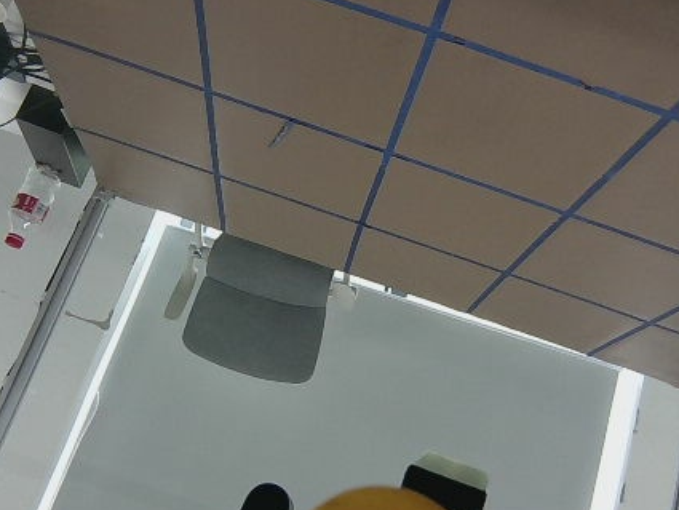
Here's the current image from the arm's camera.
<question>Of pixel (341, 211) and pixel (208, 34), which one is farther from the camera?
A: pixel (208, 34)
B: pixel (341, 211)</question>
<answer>B: pixel (341, 211)</answer>
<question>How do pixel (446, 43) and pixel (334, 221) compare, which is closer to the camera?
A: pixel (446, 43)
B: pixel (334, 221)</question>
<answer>A: pixel (446, 43)</answer>
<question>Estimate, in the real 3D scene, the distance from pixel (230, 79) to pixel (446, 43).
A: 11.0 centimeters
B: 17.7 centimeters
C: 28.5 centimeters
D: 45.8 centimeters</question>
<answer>C: 28.5 centimeters</answer>
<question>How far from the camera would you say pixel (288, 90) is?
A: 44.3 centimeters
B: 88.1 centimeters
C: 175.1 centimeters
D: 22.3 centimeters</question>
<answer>B: 88.1 centimeters</answer>
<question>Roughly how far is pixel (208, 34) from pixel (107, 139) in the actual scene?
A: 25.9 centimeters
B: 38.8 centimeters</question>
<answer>B: 38.8 centimeters</answer>
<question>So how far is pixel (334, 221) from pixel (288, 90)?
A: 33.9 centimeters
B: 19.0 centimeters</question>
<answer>A: 33.9 centimeters</answer>
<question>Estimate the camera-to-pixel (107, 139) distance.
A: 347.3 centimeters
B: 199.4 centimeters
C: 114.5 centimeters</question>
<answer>C: 114.5 centimeters</answer>
